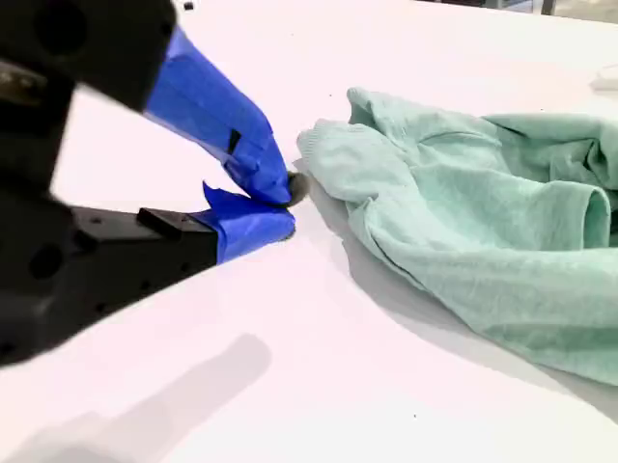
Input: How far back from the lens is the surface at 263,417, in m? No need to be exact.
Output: The surface at 263,417 sits about 0.12m away.
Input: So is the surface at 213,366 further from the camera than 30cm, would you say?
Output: no
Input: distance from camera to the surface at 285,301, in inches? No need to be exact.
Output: Around 6in.
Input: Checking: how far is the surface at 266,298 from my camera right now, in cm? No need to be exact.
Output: Its depth is about 16cm.
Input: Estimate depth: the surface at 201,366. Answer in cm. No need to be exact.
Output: 14cm or so.
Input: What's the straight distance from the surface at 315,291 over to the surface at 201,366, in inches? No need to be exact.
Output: Estimated: 2in.
